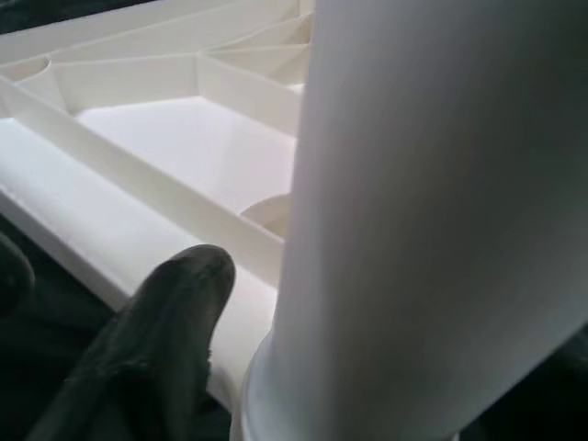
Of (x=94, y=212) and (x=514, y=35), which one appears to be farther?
(x=94, y=212)

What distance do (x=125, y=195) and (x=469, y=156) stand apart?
16.1 centimetres

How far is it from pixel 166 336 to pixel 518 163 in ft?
0.189

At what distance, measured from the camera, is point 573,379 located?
0.202ft

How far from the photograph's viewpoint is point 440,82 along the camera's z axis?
0.156 ft

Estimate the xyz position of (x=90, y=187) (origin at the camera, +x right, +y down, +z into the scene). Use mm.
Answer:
(-98, -13, 178)

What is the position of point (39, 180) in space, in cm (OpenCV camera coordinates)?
(-12.3, -1.7, 17.9)

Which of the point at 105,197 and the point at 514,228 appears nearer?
the point at 514,228

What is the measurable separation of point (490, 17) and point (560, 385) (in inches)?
2.39

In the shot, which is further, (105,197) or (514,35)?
(105,197)

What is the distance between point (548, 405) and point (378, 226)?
4.3cm

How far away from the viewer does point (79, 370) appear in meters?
0.061

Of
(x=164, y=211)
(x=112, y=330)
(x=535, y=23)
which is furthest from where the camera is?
(x=164, y=211)

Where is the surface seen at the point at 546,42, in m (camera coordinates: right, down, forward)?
(0.027, -0.018, 0.039)

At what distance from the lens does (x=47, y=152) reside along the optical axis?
7.73 inches

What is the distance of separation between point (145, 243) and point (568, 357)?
0.465 ft

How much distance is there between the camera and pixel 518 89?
0.044 meters

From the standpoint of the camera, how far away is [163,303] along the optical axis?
0.065 meters

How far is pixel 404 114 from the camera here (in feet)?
0.170

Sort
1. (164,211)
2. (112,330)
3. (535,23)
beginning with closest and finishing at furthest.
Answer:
(535,23), (112,330), (164,211)

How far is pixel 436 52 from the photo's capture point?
45mm

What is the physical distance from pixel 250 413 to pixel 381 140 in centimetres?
5.9

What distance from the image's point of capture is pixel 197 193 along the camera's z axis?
142 millimetres
